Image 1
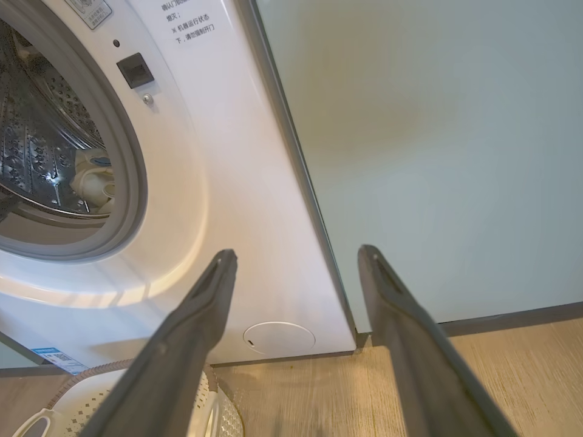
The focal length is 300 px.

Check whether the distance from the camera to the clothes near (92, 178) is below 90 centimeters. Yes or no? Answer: Yes.
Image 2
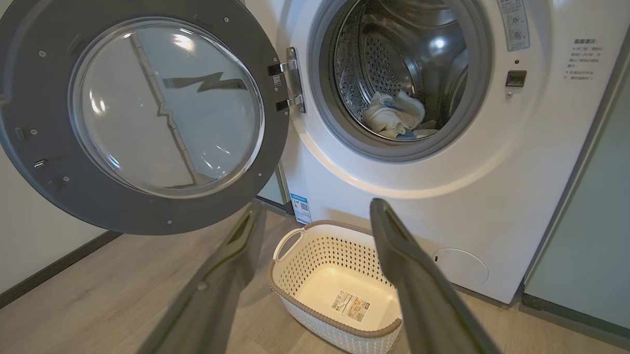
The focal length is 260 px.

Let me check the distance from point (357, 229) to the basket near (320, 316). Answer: 22.7 centimeters.
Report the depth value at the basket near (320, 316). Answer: 45.9 centimeters.
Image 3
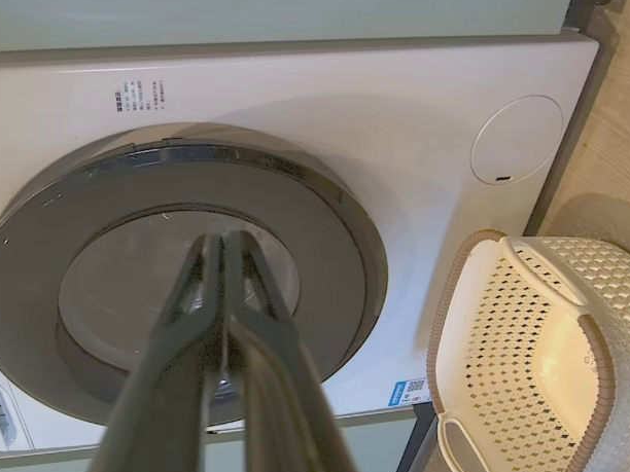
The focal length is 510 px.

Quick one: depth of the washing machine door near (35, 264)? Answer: 51.4 centimeters.
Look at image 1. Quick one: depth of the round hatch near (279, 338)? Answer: 46.6 centimeters.
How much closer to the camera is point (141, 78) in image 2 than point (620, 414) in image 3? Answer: 8.4 centimeters.
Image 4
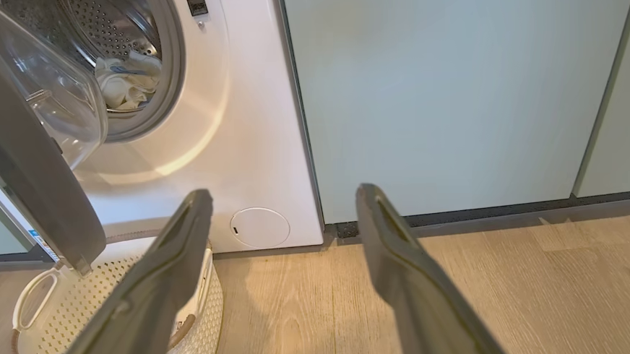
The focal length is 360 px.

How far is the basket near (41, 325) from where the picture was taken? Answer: 53.9 centimeters.
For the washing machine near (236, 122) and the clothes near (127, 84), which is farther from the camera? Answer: The clothes.
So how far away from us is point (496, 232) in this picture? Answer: 71.7 centimeters.
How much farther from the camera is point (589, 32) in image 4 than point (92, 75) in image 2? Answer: 10.2 centimeters.
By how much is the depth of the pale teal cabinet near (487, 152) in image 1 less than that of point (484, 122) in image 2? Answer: 14.6 centimeters.
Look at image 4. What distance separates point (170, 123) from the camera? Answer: 54.7 centimeters.
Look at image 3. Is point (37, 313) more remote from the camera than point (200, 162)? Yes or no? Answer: Yes.
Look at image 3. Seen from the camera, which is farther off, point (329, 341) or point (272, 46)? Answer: Point (329, 341).
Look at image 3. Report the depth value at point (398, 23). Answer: 48.4 centimeters.
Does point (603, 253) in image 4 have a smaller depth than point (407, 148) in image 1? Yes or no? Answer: No.
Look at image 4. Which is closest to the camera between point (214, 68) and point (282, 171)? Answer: Point (214, 68).
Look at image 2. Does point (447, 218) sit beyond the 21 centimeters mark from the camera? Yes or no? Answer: Yes.
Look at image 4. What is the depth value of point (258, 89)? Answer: 49.3 centimeters.
